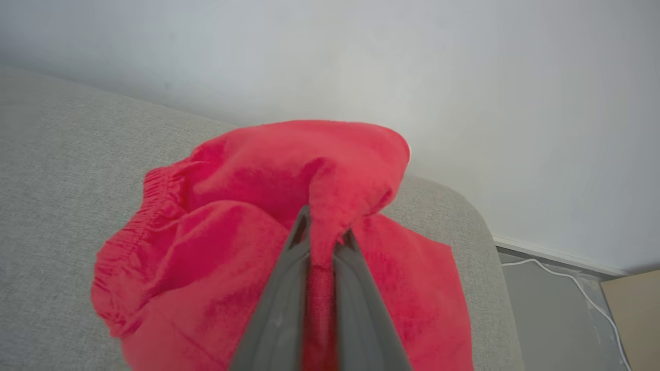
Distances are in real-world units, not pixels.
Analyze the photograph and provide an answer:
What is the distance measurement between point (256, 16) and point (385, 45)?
154 mm

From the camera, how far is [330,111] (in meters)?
0.399

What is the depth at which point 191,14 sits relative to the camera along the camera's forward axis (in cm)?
28.6

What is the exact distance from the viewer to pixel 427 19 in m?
0.275

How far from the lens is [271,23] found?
0.291 metres

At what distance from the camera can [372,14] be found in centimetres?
27.5

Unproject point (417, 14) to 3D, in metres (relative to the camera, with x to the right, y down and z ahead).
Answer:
(0.097, -0.187, 0.270)

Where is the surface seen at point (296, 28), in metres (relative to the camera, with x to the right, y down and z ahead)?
(-0.038, -0.184, 0.294)

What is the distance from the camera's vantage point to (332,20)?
284mm

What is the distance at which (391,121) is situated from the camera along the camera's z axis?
398 mm

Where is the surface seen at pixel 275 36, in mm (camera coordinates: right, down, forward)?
(-65, -181, 304)

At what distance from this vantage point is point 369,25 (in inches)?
11.23

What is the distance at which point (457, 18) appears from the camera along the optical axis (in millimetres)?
271
